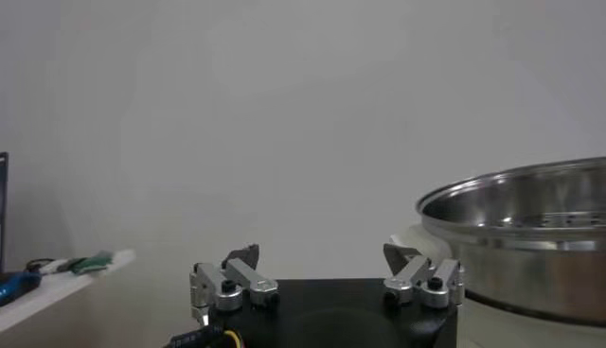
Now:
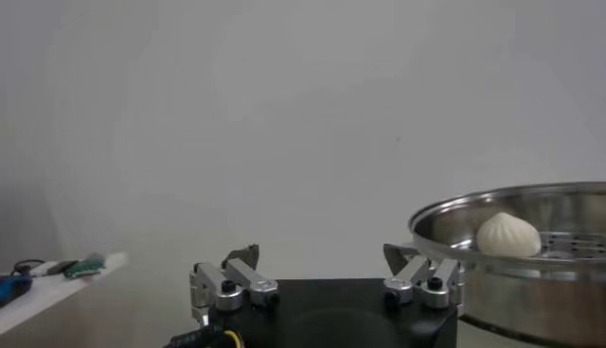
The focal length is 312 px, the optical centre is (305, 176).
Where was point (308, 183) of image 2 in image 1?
[313, 174]
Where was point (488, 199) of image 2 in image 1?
[500, 180]
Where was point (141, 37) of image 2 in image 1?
[142, 34]
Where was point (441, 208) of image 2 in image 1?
[451, 191]
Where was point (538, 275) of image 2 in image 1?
[554, 247]
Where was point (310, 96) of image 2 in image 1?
[312, 86]
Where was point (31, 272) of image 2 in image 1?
[41, 270]
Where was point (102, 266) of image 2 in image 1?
[109, 261]
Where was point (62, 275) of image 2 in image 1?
[70, 272]
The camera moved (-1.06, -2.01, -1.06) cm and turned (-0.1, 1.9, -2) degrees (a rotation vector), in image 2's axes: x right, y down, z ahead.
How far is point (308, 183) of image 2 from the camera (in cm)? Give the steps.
In image 1: (313, 174)
Lens distortion: small
Corrected for the turn = (313, 174) rotated by (0.1, -1.9, 2) degrees = (303, 174)
Parallax in y = 174 - 183 = -9 px, too small to triangulate
Depth by eye ≈ 66.6 cm
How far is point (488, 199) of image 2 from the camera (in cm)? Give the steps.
In image 1: (500, 180)
Lens distortion: small
Corrected for the turn = (500, 180) rotated by (0.1, -1.9, 2) degrees = (486, 186)
Parallax in y = 186 - 199 = -13 px
Pixels from centre = 186 - 176 = 10 px
Depth = (focal length * move down - pixels from centre * move ahead) / parallax = (312 * (-2.01) - 10 * (-1.06)) / (-13) = (-627.12 - (-10.6)) / (-13) = -616.52 / (-13) = 47.4 cm
